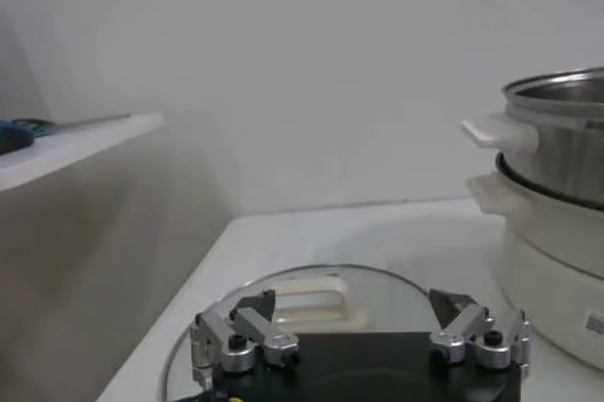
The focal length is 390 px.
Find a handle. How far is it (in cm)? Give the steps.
Location: (500, 133)
Endpoints: (463, 130), (537, 134)
Apparent size = sqrt((537 - 463)^2 + (134 - 130)^2) = 74 px
Real size: about 6.3 cm
Distance = focal length * real size / apparent size = 390 * 6.3 / 74 = 33.2 cm
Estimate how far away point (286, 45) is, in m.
0.614
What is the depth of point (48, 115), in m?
0.679
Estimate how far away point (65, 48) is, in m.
0.638
